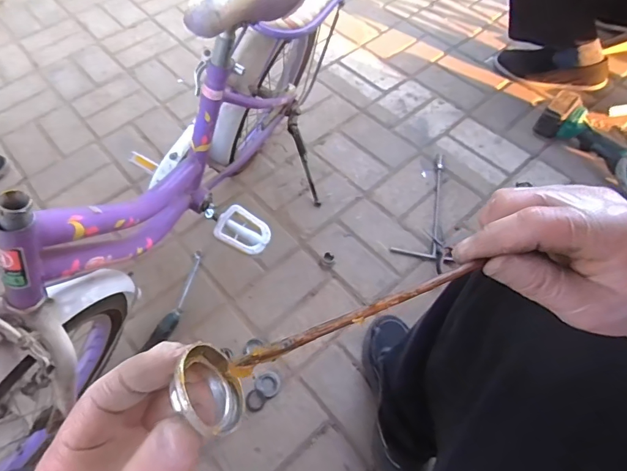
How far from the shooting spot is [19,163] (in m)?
1.007

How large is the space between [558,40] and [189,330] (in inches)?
44.65

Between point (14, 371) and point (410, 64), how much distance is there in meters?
1.162

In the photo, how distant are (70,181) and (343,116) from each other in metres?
0.710

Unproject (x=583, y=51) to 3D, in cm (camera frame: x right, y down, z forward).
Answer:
(62.5, -43.2, 103.5)

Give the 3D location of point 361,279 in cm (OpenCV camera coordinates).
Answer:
(9.6, 8.9, 89.4)

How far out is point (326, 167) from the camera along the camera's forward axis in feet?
3.392

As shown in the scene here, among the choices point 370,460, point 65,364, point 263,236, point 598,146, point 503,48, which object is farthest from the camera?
point 503,48

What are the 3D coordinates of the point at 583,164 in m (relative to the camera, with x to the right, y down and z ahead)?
(0.630, -0.171, 1.057)

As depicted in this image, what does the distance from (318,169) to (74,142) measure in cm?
63.9

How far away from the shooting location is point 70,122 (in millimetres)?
1090

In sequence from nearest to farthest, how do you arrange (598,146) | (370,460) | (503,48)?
1. (370,460)
2. (598,146)
3. (503,48)

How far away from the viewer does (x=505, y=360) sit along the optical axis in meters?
0.382

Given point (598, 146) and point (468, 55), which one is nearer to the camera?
point (598, 146)

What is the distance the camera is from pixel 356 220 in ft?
3.201

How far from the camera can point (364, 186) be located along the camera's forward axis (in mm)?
1008

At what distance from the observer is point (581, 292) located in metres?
0.233

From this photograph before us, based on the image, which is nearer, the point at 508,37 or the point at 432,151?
the point at 432,151

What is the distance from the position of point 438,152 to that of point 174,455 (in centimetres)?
99.4

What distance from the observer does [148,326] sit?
0.827m

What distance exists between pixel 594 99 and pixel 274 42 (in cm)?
91.3

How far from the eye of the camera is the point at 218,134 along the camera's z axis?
0.727 m
